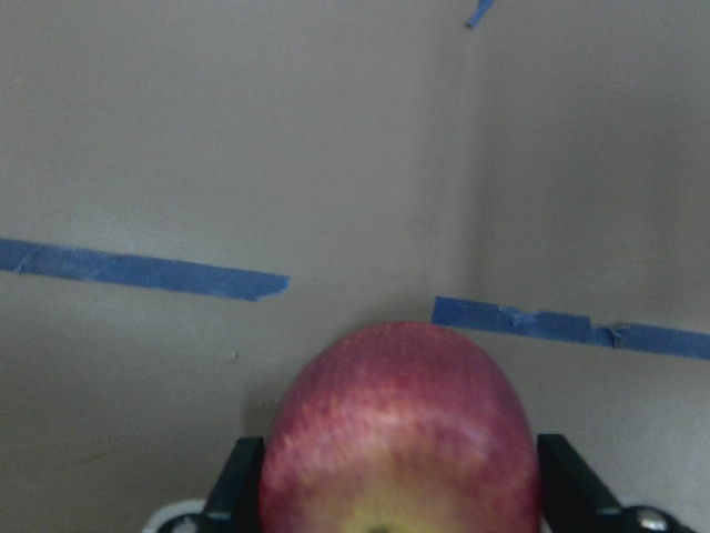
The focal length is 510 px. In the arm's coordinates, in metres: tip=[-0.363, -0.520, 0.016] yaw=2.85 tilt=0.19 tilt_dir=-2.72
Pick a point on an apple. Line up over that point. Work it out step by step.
Apple: at (401, 432)
Spot straight below the gripper: (397, 453)
Offset right in the picture ~ -0.007 m
Offset up in the picture ~ 0.019 m
Picture right, in the arm's axes = (cos(yaw), sin(yaw)) = (cos(2.85), sin(2.85)) = (-0.958, 0.287)
Picture up, in the arm's axes = (-sin(yaw), cos(yaw)) = (-0.287, -0.958)
Move = offset right * picture right + offset up * picture up = -0.007 * (-0.958, 0.287) + 0.019 * (-0.287, -0.958) = (0.001, -0.020) m
Goal = tip + move = (-0.363, -0.520) + (0.001, -0.020) = (-0.362, -0.540) m
Distance to move = sqrt(0.001**2 + (-0.020)**2) = 0.02002 m
Lined up to begin with (within 0.02 m)? 0.02002 >= 0.02, so no
